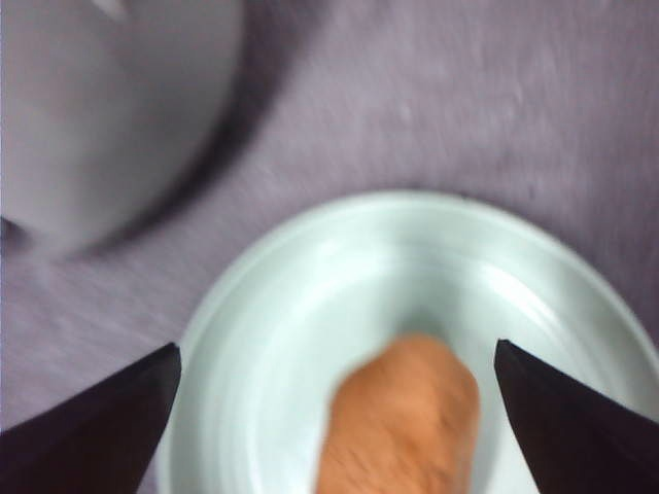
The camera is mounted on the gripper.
What's the camera depth reading for the surface at (x=542, y=93)? No need to be exact.
=> 222 millimetres
What's the z-distance of the surface at (x=595, y=154) from the camera? No need to be exact.
=> 209 millimetres
Say the depth of the surface at (x=226, y=420). No need to be exact.
=> 213 millimetres
How far does the surface at (x=464, y=401) lie from the point of view of this shot? No need to be exact.
=> 154 millimetres
What's the camera depth reading for the surface at (x=194, y=153)? No need to be exact.
=> 233 millimetres
What depth does the camera see the surface at (x=604, y=154) at? No need to be exact.
=> 207 millimetres
